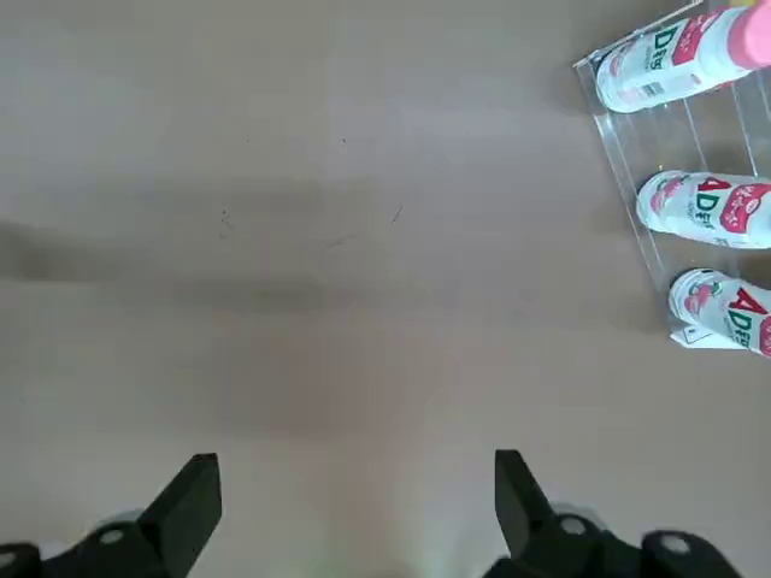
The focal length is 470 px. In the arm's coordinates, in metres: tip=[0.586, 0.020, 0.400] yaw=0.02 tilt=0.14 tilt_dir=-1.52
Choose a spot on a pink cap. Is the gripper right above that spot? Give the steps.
Pink cap: pixel (751, 30)
Going straight down, the gripper lands at: (379, 251)
Error right in the image ≈ 0.245 m
Error up in the image ≈ 0.174 m
Image right, in the arm's axes = (cos(yaw), sin(yaw)) = (cos(0.02), sin(0.02)) = (1.000, 0.020)
Image up, in the arm's axes = (-sin(yaw), cos(yaw)) = (-0.020, 1.000)
Move = error right * image right + error up * image up = 0.245 * (1.000, 0.020) + 0.174 * (-0.020, 1.000) = (0.242, 0.179) m
Target = tip + move = (0.586, 0.020) + (0.242, 0.179) = (0.828, 0.199) m
Length of the move = sqrt(0.242^2 + 0.179^2) = 0.301 m
Lined up (within 0.02 m)? 0.301 >= 0.02, so no
